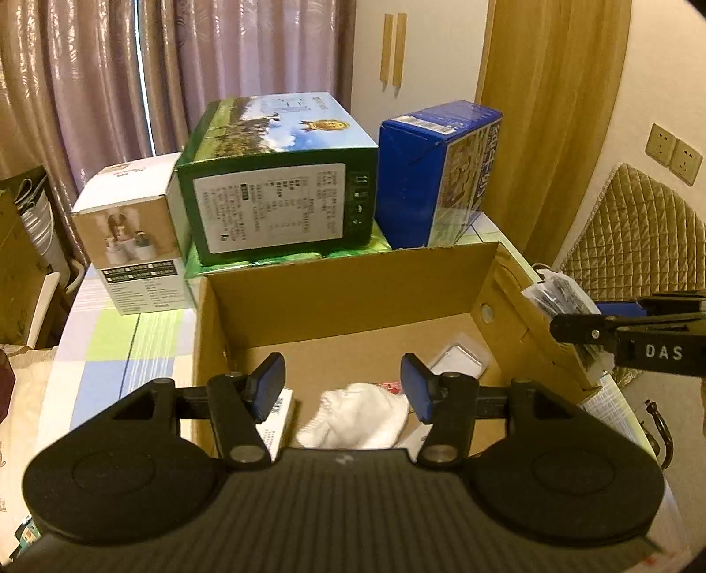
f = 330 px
Q1. Camera-to-point at (x=69, y=323) range?
A1. 15.1 inches.

Q2. The point at (x=509, y=181) is how far from the point at (x=69, y=323)?
A2. 36.1 inches.

Q3. Give me the depth of the point at (x=140, y=320).
A3. 16.0 inches.

Q4. How far does the camera sit from the point at (x=367, y=101)?
A4. 40.7 inches.

Q5. Check which of the point at (x=509, y=181) and the point at (x=116, y=340) is farther from the camera.
A5. The point at (x=509, y=181).

Q6. Between the point at (x=325, y=236) and the point at (x=500, y=63), which is further from where the shot was taken?
A6. The point at (x=500, y=63).

